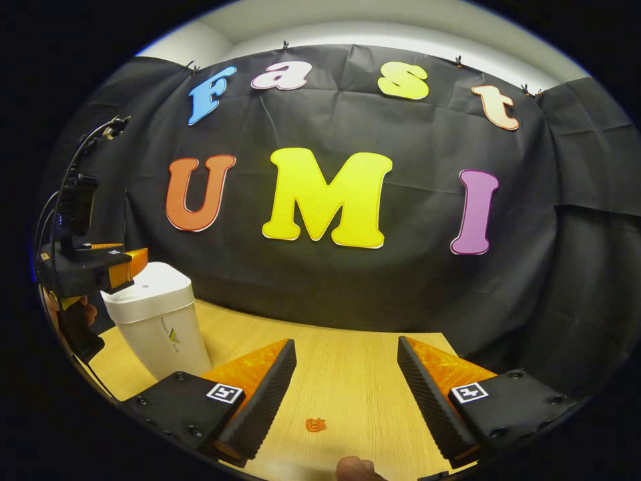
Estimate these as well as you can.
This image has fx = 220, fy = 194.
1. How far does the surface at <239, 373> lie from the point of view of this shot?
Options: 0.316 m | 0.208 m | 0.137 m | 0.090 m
0.090 m
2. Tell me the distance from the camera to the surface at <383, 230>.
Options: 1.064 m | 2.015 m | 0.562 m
0.562 m
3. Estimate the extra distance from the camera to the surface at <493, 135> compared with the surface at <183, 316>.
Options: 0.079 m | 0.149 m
0.149 m
